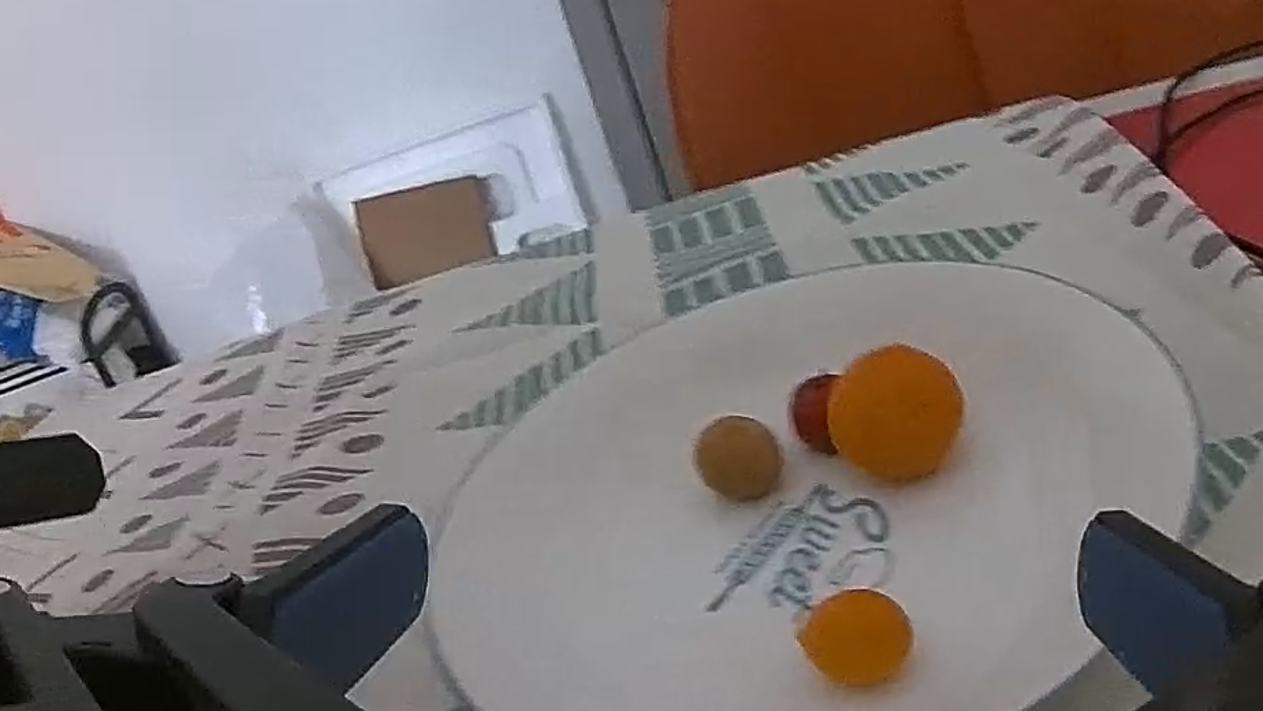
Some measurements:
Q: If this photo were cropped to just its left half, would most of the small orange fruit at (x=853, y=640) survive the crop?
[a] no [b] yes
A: a
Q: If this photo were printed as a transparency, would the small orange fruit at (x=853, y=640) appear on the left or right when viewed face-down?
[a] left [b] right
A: a
